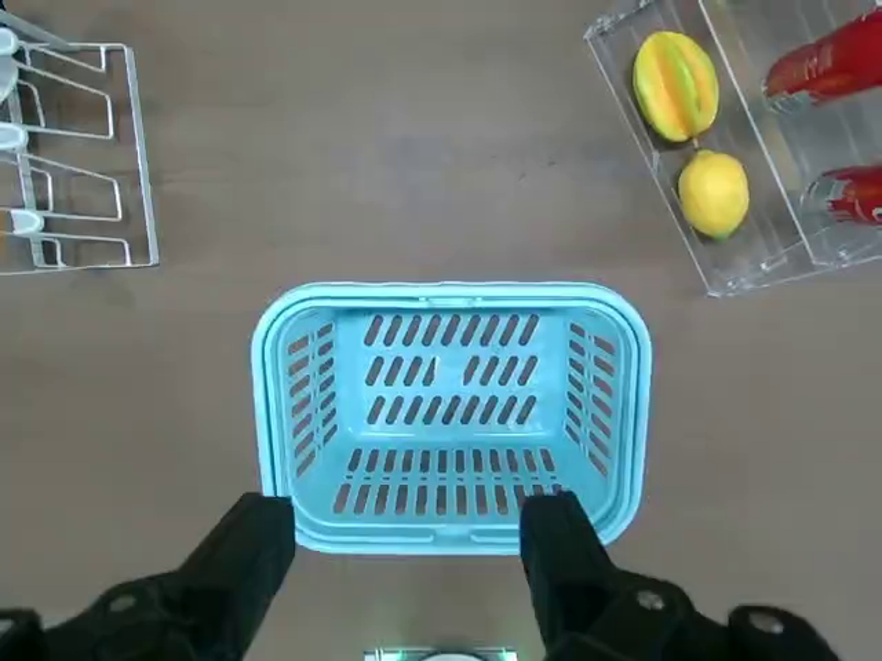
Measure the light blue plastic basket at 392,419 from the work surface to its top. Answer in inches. 7.1 inches
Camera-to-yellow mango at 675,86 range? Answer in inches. 19.5 inches
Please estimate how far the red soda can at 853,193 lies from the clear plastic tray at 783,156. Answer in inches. 5.7 inches
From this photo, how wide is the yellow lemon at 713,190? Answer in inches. 2.9 inches
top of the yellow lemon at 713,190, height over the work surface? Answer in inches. 2.4 inches
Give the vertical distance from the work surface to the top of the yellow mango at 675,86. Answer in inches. 2.8 inches
